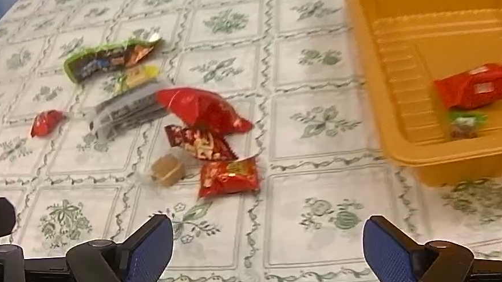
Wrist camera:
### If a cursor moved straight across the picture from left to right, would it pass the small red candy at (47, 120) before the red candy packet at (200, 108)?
yes

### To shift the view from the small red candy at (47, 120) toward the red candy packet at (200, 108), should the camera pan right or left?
right

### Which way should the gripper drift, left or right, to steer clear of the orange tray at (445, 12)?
left

